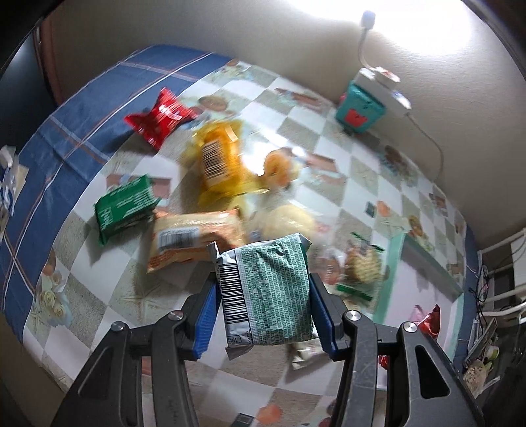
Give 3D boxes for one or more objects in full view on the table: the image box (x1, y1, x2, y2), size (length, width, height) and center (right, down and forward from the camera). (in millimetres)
1. yellow snack packet: [194, 120, 261, 206], [95, 64, 42], [-45, -61, 221] mm

